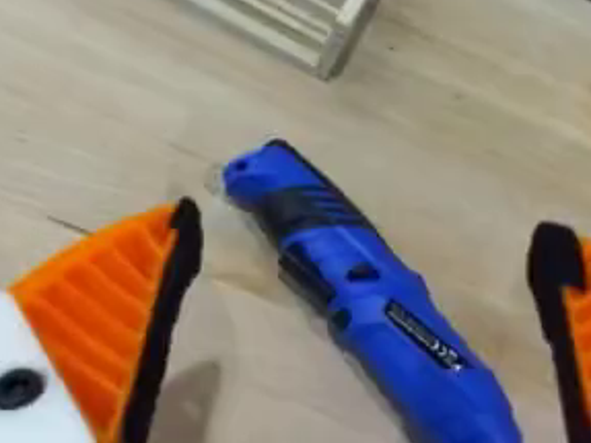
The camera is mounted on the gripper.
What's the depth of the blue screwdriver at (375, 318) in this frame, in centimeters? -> 36.4 cm
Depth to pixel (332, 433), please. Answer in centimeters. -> 37.7 cm
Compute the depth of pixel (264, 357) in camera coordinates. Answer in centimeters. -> 38.5 cm
